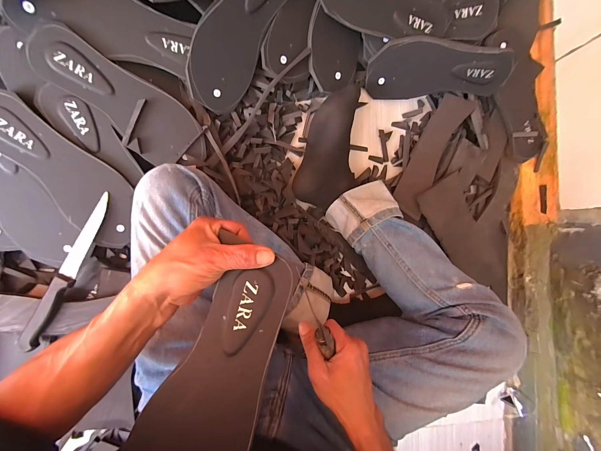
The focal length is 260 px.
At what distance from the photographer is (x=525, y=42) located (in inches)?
20.22

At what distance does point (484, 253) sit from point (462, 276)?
149mm

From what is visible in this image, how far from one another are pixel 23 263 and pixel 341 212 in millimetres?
533

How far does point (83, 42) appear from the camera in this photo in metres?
0.36

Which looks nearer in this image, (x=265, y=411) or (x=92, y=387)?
(x=92, y=387)

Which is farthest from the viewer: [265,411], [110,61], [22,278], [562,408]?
[562,408]

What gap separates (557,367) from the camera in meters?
0.53

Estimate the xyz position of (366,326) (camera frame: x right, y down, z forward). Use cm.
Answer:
(11.2, 17.1, 44.8)

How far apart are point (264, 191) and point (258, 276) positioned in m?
0.25

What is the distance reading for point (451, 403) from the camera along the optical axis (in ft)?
1.23

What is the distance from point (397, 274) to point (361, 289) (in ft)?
0.37

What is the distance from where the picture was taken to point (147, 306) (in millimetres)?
236

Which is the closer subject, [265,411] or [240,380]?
[240,380]

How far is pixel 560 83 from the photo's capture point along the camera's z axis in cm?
52.5

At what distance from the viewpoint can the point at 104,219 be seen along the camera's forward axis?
417 mm

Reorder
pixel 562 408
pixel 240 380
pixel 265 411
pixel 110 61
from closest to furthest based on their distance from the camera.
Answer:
1. pixel 240 380
2. pixel 265 411
3. pixel 110 61
4. pixel 562 408

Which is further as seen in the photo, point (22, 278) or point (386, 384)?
point (22, 278)

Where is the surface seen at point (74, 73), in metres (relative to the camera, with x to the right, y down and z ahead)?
(-0.312, -0.210, 0.363)

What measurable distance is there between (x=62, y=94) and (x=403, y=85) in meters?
0.56

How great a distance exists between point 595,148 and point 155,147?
775 mm

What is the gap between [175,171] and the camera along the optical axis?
14.30 inches

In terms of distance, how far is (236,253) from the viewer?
0.791ft

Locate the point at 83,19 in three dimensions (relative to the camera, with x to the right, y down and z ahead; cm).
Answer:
(-29.6, -28.0, 35.8)
